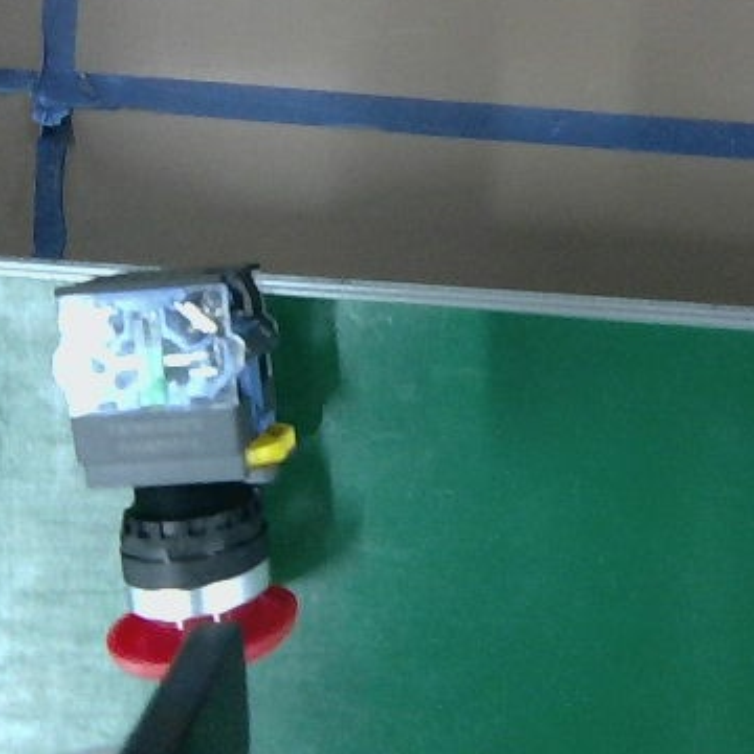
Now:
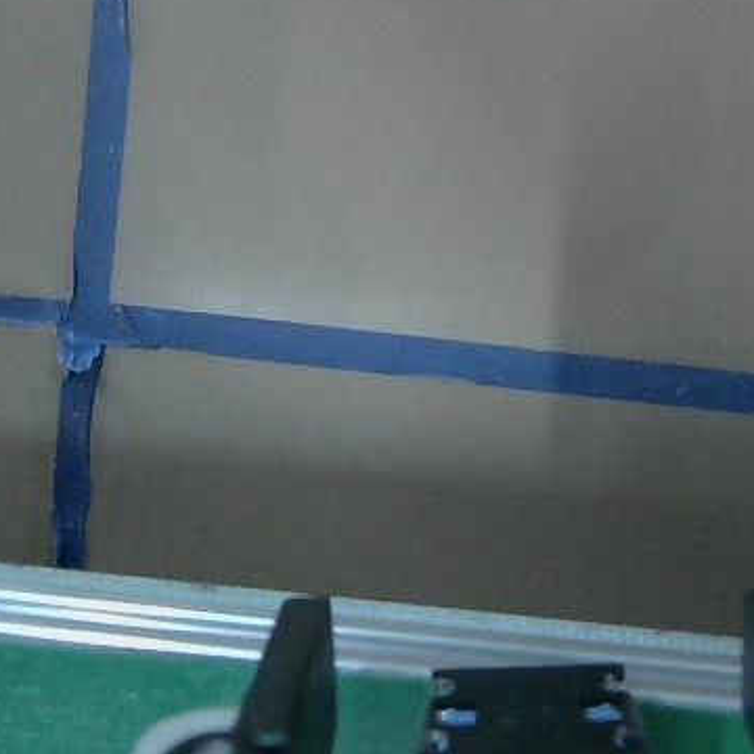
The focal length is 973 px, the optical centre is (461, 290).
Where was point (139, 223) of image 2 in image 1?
[97, 0]
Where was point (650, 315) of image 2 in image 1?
[529, 66]
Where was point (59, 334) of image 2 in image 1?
[33, 98]
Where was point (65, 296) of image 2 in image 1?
[37, 67]
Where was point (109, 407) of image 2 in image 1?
[78, 159]
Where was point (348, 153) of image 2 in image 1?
out of view
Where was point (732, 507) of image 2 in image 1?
[602, 229]
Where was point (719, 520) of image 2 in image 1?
[592, 241]
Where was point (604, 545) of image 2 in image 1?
[497, 266]
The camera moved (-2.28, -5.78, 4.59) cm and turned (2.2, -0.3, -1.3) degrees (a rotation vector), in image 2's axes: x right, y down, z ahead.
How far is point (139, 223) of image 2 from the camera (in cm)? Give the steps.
Same point in image 1: (97, 0)
Lens distortion: small
With the camera's turn undone = (97, 0) rotated by (-2.2, 0.3, 1.3) degrees = (113, 33)
Shift in y = 33 - 223 = -190 px
Pixels from centre = 33 - 290 = -257 px
Depth = (focal length × move down - pixels from centre × move ahead) / shift = (973 × (-5.78) - (-257) × 4.59) / (-190) = (-5623.94 - (-1179.63)) / (-190) = -4444.31 / (-190) = 23.4 cm
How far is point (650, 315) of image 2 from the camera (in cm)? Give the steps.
Same point in image 1: (529, 66)
Lens distortion: small
With the camera's turn undone = (529, 66) rotated by (-2.2, 0.3, 1.3) degrees = (538, 107)
Shift in y = 107 - 315 = -208 px
Pixels from centre = 107 - 290 = -183 px
Depth = (focal length × move down - pixels from centre × move ahead) / shift = (973 × (-5.78) - (-183) × 4.59) / (-208) = (-5623.94 - (-839.97)) / (-208) = -4783.97 / (-208) = 23.0 cm
